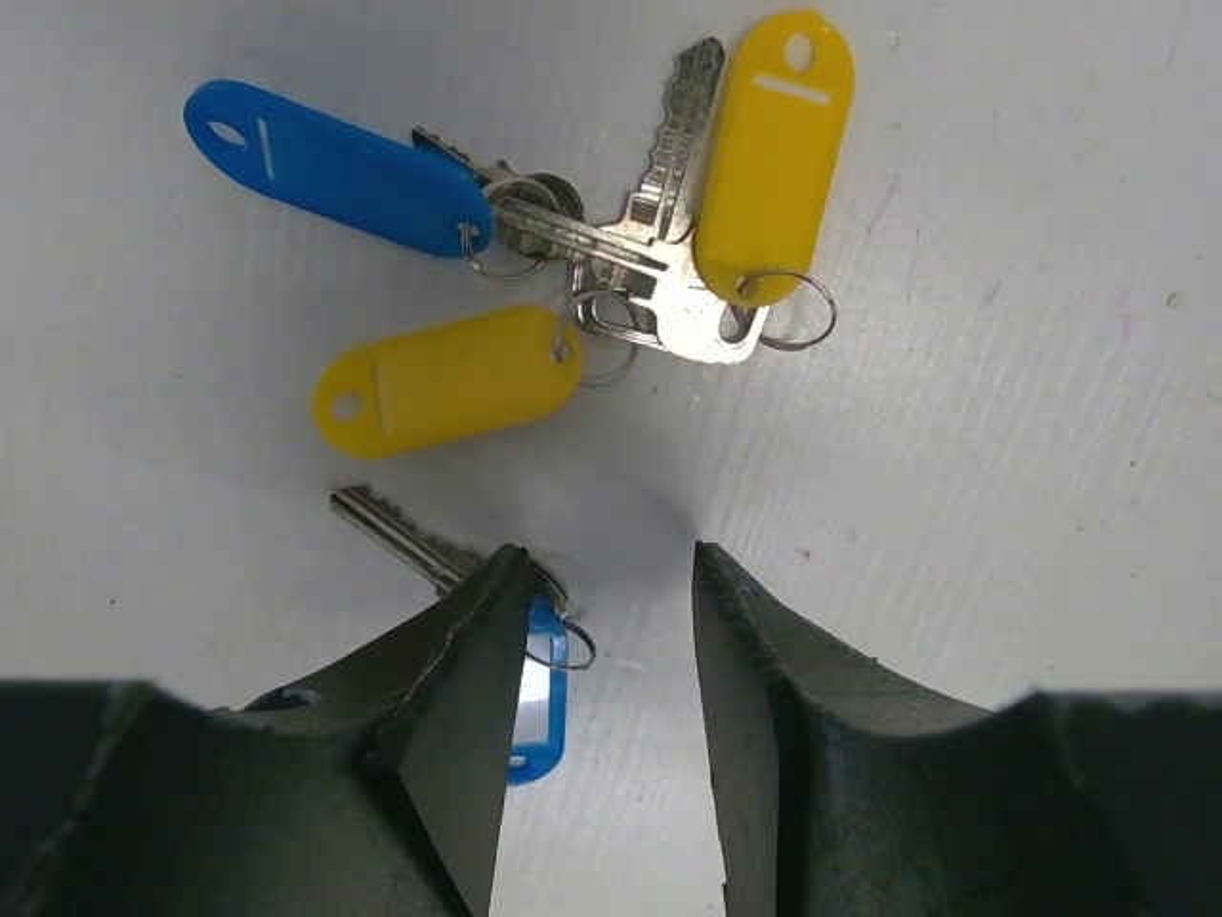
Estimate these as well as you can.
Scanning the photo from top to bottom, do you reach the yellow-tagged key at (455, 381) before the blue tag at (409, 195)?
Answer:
no
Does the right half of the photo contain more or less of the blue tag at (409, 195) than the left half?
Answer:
less
